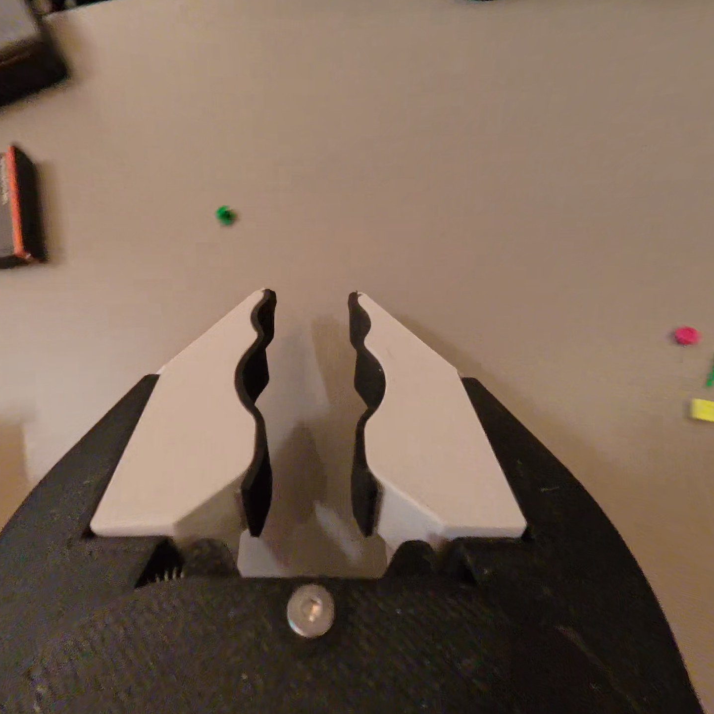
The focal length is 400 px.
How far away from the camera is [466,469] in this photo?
7.6 cm

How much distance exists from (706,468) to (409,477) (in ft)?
0.554

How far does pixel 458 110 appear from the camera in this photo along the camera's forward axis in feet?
0.666

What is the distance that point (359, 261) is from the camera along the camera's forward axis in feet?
0.598

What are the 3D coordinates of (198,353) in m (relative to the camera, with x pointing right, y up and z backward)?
(-0.041, 0.001, -0.099)

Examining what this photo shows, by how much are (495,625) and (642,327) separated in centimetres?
17.9

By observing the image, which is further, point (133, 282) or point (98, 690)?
point (133, 282)

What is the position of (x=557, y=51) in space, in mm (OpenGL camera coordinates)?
(104, 162, -215)

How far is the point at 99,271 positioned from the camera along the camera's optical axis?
0.169 meters

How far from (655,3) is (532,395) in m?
0.232

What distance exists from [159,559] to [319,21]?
259 mm

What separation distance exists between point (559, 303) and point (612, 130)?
99 millimetres

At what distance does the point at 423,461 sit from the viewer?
7.7cm

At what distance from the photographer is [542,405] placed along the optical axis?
0.178 metres

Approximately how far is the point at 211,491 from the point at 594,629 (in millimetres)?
58

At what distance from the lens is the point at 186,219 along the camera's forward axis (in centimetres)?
17.8

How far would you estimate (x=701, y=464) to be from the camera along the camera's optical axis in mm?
179

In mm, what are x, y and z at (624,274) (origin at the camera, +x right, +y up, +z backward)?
(119, 38, -193)

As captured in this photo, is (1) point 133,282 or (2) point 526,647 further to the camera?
(1) point 133,282

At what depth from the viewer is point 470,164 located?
0.197 m
